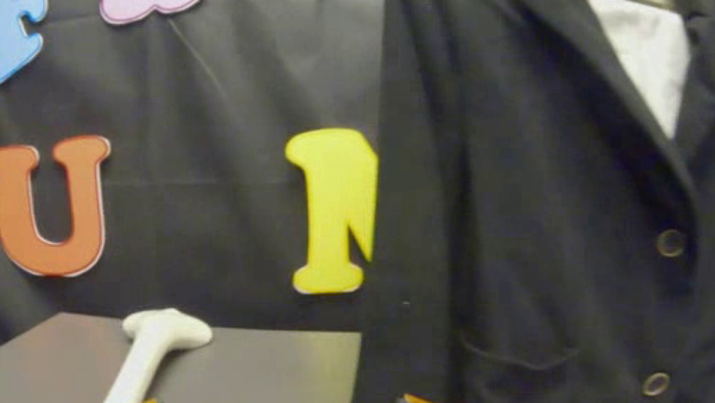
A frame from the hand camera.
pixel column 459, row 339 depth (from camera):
294 millimetres
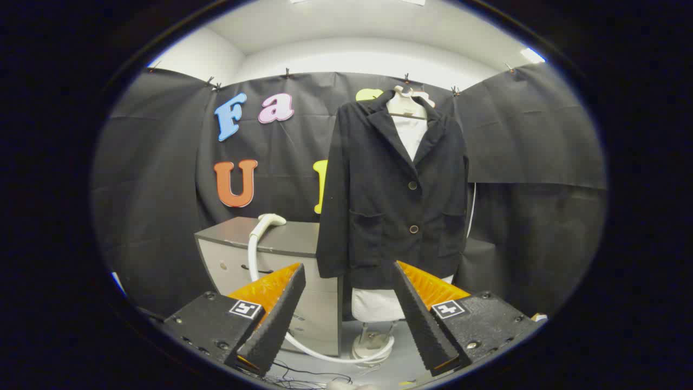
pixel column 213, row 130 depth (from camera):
730 millimetres
